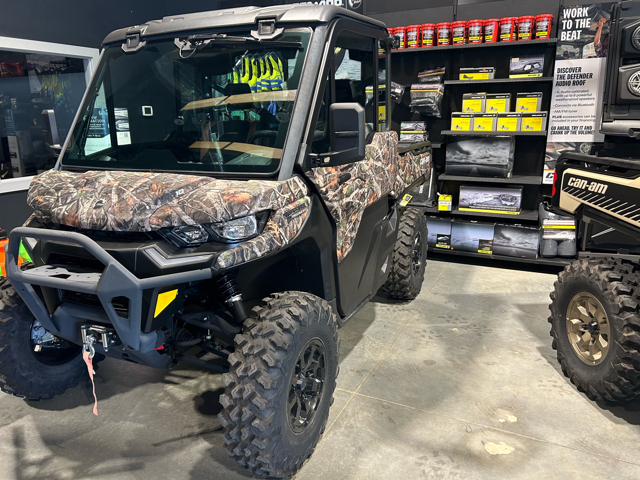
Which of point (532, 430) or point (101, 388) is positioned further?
point (101, 388)

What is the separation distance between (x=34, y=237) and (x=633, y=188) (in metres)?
2.80

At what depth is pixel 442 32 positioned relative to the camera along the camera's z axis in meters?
5.32

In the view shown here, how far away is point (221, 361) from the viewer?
2.73 m

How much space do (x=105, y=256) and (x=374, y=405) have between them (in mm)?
1763

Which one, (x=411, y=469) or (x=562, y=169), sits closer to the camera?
(x=411, y=469)

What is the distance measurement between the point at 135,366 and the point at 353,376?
1.50 meters

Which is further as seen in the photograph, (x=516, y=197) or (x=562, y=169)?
(x=516, y=197)

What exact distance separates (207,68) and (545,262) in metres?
4.14

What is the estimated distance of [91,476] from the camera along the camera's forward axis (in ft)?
7.54

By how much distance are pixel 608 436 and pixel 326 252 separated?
176 cm

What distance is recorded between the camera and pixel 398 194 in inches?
143

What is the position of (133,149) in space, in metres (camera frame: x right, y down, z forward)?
(-0.97, -0.47, 2.52)

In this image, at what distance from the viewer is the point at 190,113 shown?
8.20ft

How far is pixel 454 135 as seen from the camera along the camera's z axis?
5488 millimetres

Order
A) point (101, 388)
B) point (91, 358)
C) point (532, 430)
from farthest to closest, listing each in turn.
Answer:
point (101, 388), point (532, 430), point (91, 358)

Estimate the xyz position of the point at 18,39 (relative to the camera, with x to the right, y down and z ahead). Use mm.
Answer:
(-2862, -1907, 4617)

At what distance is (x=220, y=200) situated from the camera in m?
1.95

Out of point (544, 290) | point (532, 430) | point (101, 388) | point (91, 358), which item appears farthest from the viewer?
point (544, 290)

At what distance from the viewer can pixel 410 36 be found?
5.43 meters

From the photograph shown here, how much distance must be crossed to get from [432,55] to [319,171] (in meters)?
4.03

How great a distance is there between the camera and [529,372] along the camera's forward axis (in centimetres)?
320

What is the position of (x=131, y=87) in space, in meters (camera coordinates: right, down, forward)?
(-1.03, -0.83, 2.66)
